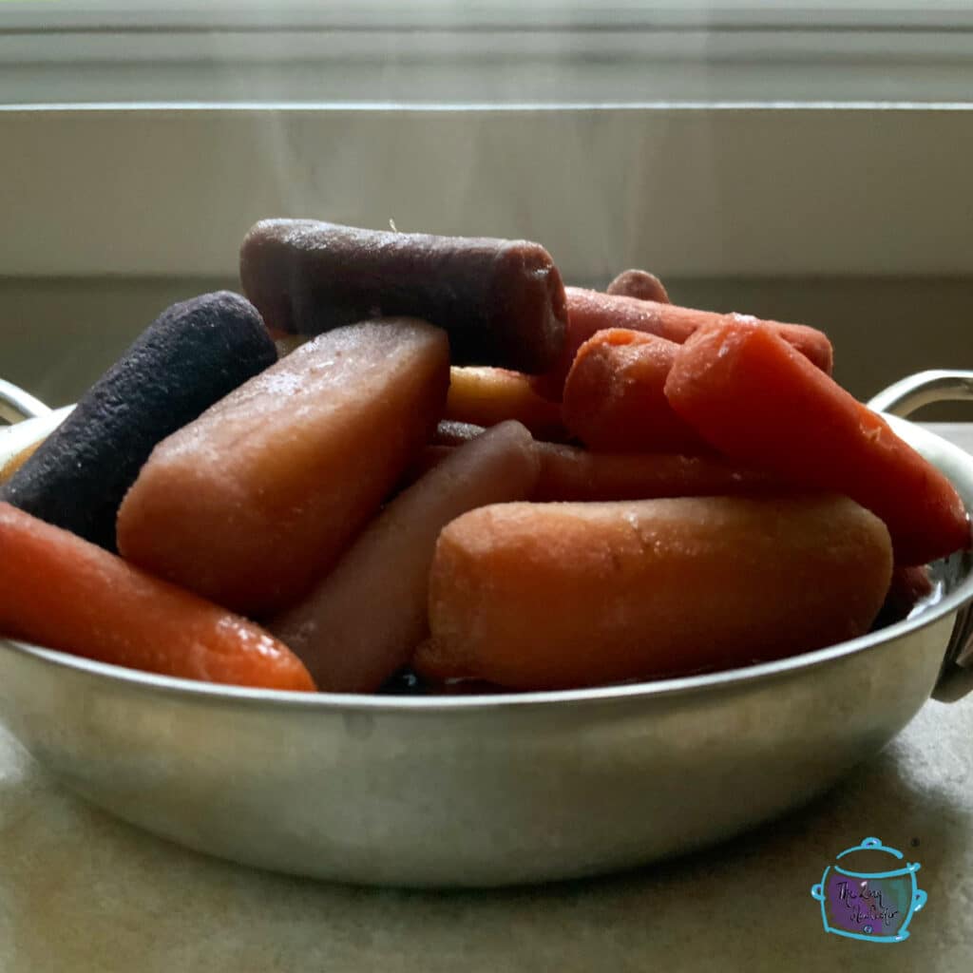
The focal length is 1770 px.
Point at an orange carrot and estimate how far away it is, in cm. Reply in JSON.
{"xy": [646, 585], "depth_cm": 23.9}
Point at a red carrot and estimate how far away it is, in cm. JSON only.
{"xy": [624, 396], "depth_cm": 27.4}
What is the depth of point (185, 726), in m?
0.219
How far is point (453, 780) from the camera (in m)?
0.218
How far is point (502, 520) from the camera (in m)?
0.241
